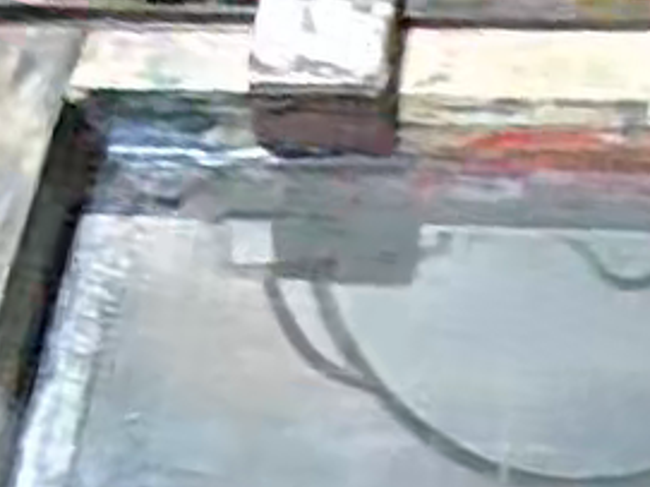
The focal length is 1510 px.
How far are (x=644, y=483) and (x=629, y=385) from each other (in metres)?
0.04

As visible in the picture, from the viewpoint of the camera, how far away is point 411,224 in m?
0.56

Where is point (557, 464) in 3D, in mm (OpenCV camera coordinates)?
(76, 72, 490)

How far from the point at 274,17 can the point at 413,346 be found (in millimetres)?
137

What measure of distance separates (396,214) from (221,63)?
0.301 feet

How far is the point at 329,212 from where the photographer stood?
0.56m

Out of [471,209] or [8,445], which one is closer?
[8,445]

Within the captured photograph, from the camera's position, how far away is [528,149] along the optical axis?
576 mm

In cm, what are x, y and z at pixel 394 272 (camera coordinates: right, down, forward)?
(2.5, 1.0, 54.5)

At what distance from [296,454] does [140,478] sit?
0.171ft

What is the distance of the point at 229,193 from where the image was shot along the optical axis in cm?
57.4

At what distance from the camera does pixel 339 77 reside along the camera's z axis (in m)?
0.54

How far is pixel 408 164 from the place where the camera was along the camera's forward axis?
0.58 meters

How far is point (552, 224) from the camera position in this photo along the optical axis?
0.55m

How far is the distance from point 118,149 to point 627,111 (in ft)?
0.62

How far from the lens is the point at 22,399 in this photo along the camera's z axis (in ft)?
1.70

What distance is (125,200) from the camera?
575 mm

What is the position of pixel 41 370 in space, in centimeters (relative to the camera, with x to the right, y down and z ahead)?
(-9.8, 4.4, 52.7)

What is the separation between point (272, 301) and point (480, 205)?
0.09 meters
